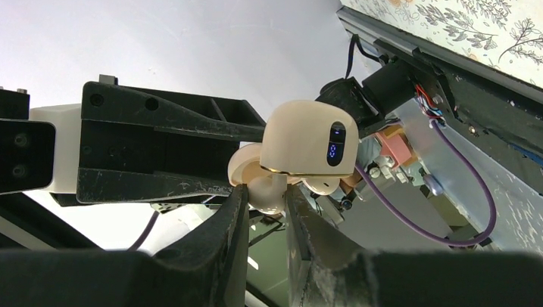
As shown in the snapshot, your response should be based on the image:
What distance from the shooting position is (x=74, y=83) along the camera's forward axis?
0.726 metres

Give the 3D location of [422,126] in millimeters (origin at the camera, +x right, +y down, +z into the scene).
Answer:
(295, -53, 640)

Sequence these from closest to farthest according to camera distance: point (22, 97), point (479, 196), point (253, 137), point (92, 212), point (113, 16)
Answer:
point (253, 137) < point (22, 97) < point (479, 196) < point (113, 16) < point (92, 212)

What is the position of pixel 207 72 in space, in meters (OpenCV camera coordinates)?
(-0.147, -0.189, 0.754)

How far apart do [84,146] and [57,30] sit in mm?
624

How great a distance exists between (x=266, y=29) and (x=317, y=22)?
115 mm

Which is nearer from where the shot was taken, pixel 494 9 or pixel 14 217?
pixel 494 9

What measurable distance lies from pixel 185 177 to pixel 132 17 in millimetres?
620

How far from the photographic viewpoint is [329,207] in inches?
38.21

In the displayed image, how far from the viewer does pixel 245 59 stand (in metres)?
0.750

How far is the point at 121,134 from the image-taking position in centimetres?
20.4

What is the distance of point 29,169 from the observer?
0.634 feet

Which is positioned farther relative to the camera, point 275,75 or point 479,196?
point 275,75

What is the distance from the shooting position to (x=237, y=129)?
0.551ft

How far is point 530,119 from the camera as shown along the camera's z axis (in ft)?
0.877

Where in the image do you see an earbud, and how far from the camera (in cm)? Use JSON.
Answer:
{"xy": [269, 188], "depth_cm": 13.7}

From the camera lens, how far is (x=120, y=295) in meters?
0.030

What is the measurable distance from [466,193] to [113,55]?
0.792m
